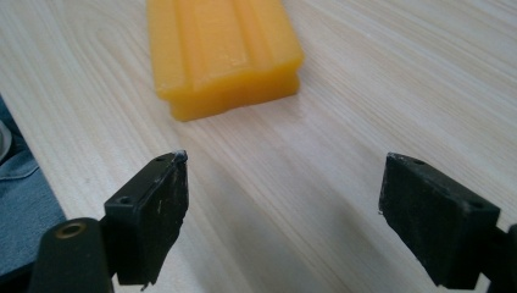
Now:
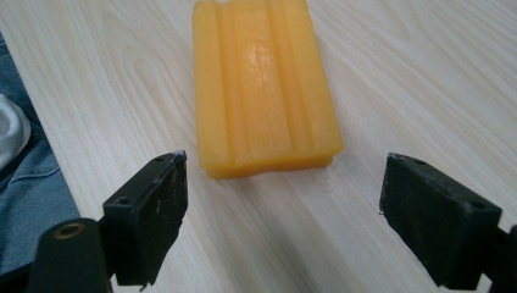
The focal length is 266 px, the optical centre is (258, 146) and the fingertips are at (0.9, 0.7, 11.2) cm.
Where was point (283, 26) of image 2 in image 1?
out of view
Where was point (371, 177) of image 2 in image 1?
[344, 97]
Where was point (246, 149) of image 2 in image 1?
[203, 71]
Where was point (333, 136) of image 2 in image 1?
[290, 43]
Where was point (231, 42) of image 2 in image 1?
out of view
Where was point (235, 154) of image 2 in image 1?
[193, 78]
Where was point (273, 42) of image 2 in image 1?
out of view
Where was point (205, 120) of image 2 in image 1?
[159, 50]
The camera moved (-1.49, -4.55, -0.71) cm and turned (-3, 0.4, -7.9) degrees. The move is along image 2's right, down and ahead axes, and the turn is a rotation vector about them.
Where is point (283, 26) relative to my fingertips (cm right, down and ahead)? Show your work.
In image 1: out of view, so can't triangulate
Depth by eye ≈ 15.4 cm
Right of the camera = (x - centre x) × depth / focal length = (283 - 258) × 15.4 / 266 = 1.4 cm
Down from the camera = (y - centre y) × depth / focal length = (26 - 146) × 15.4 / 266 = -6.9 cm
Offset = (right, down, depth) - fingertips = (1.4, -6.9, 15.4) - (0.9, 0.7, 11.2) = (0.5, -7.6, 4.2) cm
Is that point where the fingertips would close? no
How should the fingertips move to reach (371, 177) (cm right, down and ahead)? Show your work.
In image 1: (344, 97)
Lens distortion: small
With the camera's turn undone = (344, 97) rotated by (3, -0.4, 7.9) degrees = (350, 95)
Disparity in y = 95 - 177 = -82 px
Pixels from centre = 95 - 146 = -51 px
Depth = (focal length × move down - pixels from centre × move ahead) / disparity = (266 × (-4.55) - (-51) × (-0.71)) / (-82) = (-1210.3 - 36.21) / (-82) = -1246.51 / (-82) = 15.2 cm
Right of the camera = (x - centre x) × depth / focal length = (371 - 258) × 15.2 / 266 = 6.5 cm
Down from the camera = (y - centre y) × depth / focal length = (177 - 146) × 15.2 / 266 = 1.8 cm
Offset = (right, down, depth) - fingertips = (6.5, 1.8, 15.2) - (0.9, 0.7, 11.2) = (5.6, 1.1, 4.0) cm
Is that point where the fingertips would close? no
